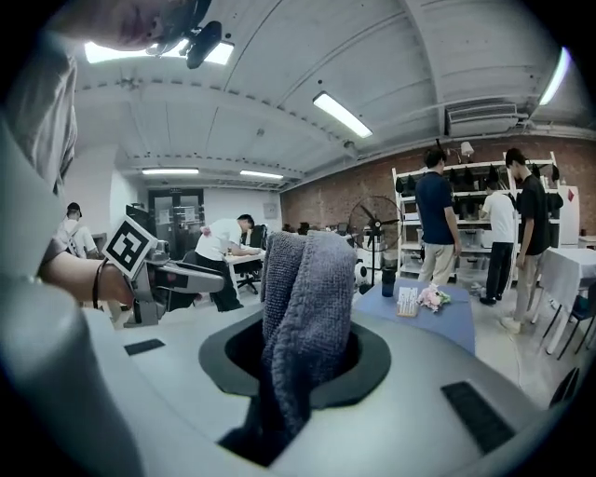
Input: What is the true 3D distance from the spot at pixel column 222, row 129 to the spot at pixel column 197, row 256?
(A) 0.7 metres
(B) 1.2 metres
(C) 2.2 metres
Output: (C) 2.2 metres
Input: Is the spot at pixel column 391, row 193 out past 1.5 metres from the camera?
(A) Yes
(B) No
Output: (A) Yes
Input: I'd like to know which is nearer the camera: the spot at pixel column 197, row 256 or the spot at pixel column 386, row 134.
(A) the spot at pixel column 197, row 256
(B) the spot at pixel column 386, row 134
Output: (A) the spot at pixel column 197, row 256
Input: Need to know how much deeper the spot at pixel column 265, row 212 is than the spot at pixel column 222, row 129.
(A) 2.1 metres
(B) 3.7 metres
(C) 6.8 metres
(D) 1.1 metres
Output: (B) 3.7 metres
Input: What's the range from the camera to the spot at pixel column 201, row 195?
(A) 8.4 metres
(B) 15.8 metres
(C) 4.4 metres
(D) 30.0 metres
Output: (C) 4.4 metres
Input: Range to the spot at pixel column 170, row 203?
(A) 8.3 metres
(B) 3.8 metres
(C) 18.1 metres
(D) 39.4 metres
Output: (B) 3.8 metres
